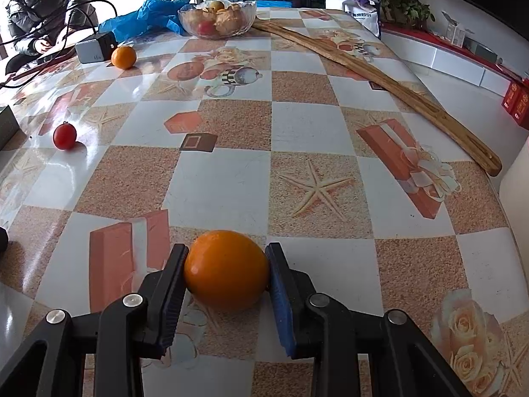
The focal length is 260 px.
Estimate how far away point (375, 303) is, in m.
0.103
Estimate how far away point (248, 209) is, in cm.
14.7
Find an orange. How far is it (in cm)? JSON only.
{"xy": [225, 265], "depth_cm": 9.3}
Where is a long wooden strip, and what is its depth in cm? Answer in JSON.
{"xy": [450, 127], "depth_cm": 16.4}
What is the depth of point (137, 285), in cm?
12.0
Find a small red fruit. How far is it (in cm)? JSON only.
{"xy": [65, 135], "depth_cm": 19.1}
